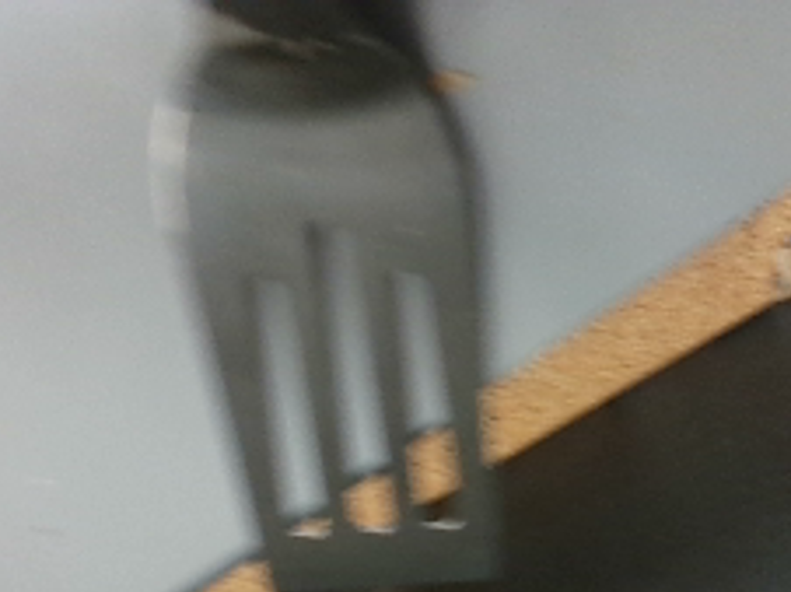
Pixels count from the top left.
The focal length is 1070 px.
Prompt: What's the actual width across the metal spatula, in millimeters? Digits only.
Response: 40

